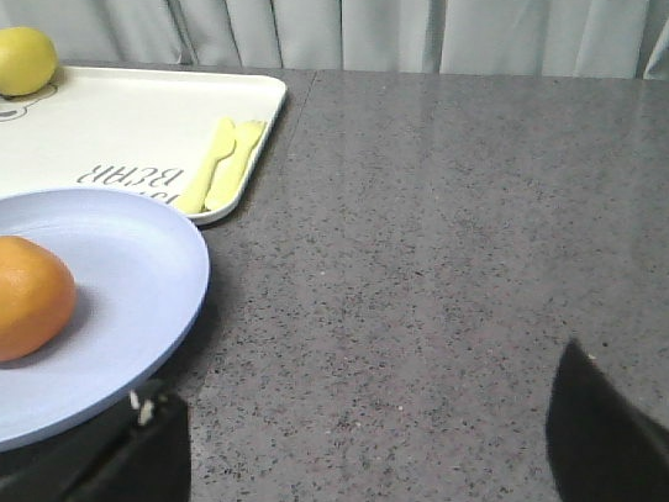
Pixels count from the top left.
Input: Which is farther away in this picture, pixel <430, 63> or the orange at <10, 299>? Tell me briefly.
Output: Pixel <430, 63> is farther.
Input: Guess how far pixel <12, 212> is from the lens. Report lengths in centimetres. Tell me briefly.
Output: Depth: 45.3 cm.
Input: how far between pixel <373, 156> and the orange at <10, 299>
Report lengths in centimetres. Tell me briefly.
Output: Roughly 32.3 cm.
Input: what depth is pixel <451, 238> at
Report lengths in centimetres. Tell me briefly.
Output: 45.5 cm, roughly.
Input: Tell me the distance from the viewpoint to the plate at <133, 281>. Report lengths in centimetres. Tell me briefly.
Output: Approximately 41.8 cm.
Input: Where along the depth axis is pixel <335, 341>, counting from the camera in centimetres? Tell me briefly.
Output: About 37.6 cm from the camera.
